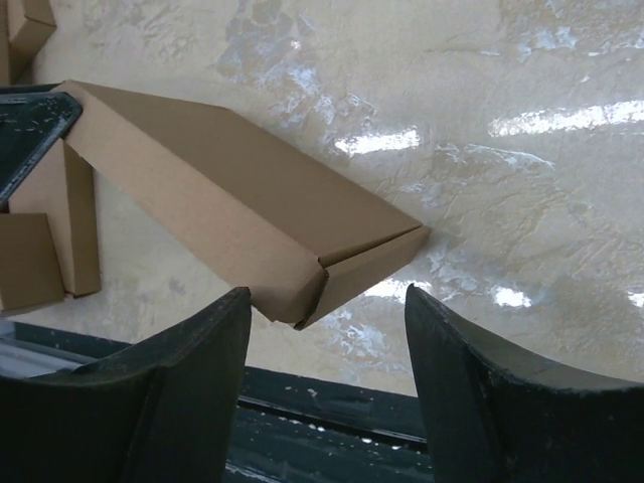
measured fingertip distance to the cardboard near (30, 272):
0.42 m
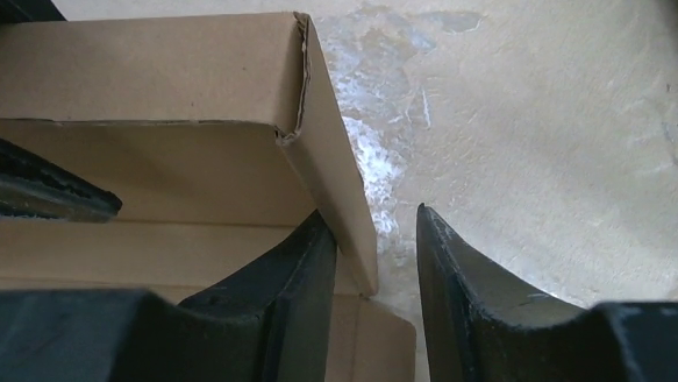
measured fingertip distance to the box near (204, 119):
0.08 m
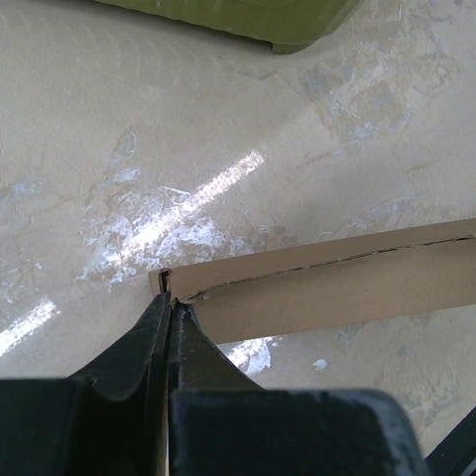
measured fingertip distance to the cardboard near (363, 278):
0.09 m
